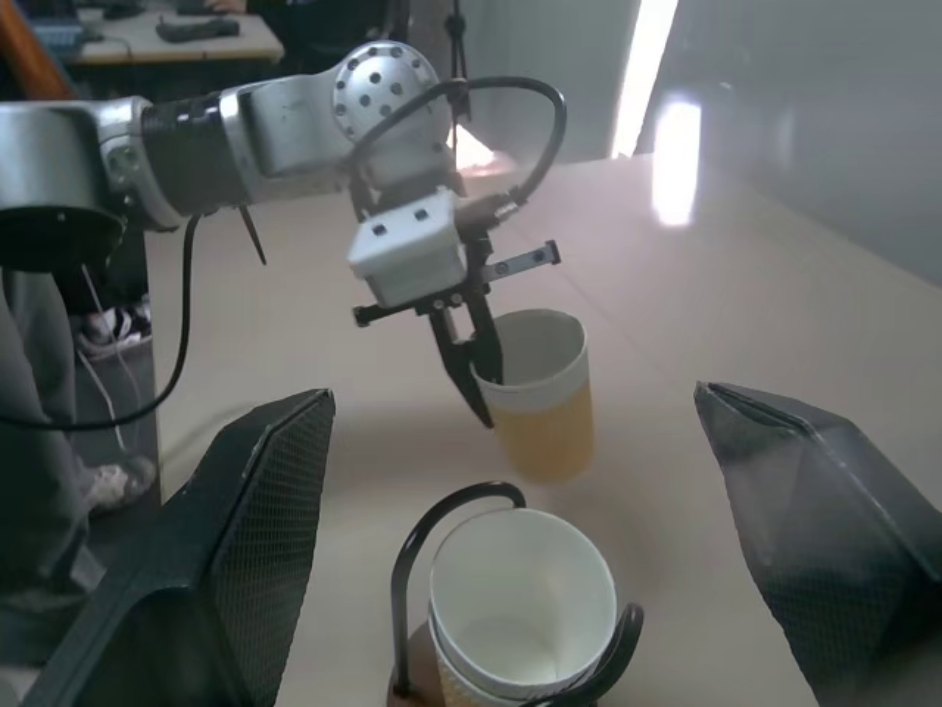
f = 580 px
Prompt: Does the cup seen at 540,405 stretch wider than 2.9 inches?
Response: no

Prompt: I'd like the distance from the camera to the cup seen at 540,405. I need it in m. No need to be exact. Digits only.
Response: 0.30

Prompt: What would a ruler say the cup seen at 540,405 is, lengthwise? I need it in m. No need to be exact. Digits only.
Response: 0.10

